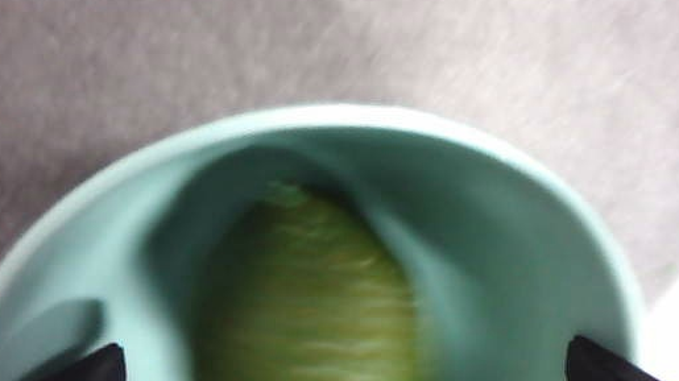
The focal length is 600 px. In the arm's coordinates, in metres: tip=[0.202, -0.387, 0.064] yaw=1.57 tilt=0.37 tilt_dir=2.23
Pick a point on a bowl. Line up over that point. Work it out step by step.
Bowl: at (516, 270)
Where the gripper would land: (353, 356)
Error right in the image ≈ 0.046 m
Error up in the image ≈ 0.011 m
Image right, in the arm's axes = (cos(yaw), sin(yaw)) = (cos(1.57), sin(1.57)) = (0.001, 1.000)
Image up, in the arm's axes = (-sin(yaw), cos(yaw)) = (-1.000, 0.001)
Move = error right · image right + error up · image up = 0.046 · (0.001, 1.000) + 0.011 · (-1.000, 0.001) = (-0.011, 0.046) m
New position = tip + move = (0.202, -0.387) + (-0.011, 0.046) = (0.191, -0.341) m
Distance to move = √((-0.011)² + 0.046²) = 0.047 m
Already lined up (within 0.02 m)? 0.047 ≥ 0.02, so no
